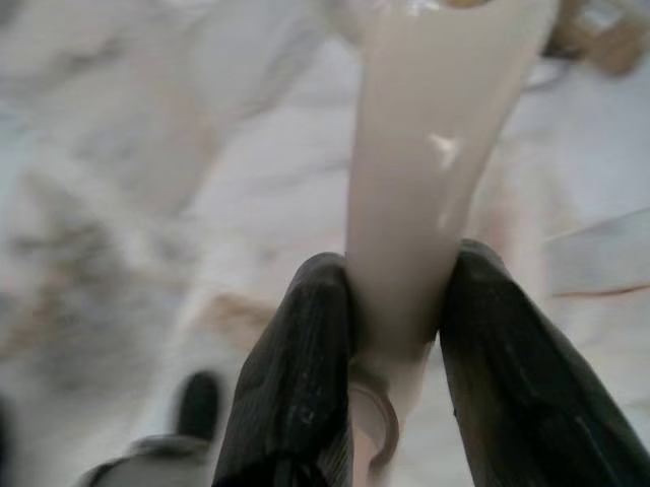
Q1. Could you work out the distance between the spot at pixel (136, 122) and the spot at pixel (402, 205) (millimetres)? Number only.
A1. 904

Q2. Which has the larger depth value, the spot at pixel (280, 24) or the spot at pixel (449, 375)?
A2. spot at pixel (280, 24)

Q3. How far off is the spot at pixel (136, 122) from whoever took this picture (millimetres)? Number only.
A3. 845

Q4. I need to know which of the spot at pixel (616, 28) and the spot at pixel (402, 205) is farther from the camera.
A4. spot at pixel (616, 28)

